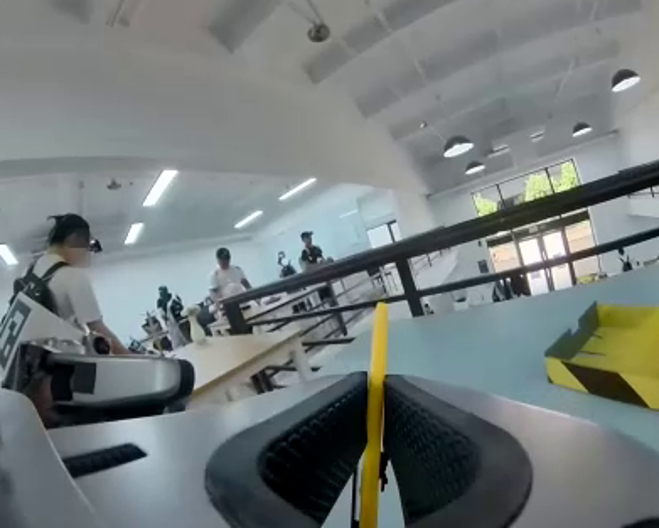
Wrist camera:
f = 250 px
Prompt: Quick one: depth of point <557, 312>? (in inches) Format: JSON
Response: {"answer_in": 18.7}

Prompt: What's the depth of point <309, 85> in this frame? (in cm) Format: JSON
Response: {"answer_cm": 350.9}

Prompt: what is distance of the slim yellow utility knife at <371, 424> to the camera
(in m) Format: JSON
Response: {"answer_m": 0.102}

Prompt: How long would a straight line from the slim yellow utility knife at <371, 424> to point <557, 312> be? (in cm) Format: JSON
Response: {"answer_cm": 65.8}

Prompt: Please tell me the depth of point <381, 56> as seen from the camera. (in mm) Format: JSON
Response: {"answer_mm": 3157}

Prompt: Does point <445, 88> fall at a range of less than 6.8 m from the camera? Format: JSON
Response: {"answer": true}

